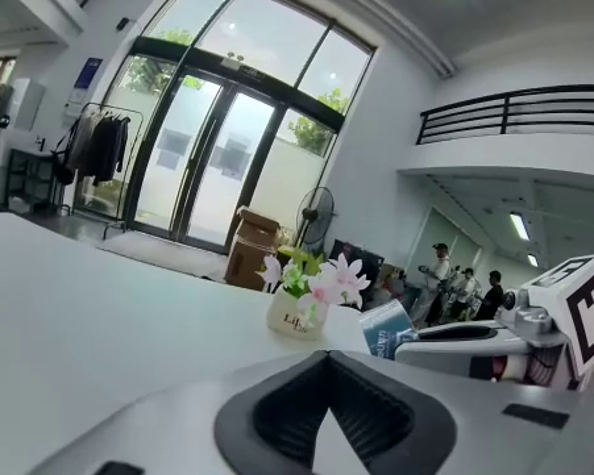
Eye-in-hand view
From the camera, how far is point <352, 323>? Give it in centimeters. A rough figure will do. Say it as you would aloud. fifty-two centimetres
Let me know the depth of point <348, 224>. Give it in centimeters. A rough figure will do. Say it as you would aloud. three hundred thirteen centimetres
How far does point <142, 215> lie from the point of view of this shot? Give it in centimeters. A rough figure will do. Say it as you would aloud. two hundred fifty-nine centimetres
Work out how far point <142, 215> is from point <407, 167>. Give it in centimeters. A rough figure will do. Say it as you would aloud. four hundred sixteen centimetres
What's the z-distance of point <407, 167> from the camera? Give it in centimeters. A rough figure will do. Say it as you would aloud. two hundred ninety-seven centimetres
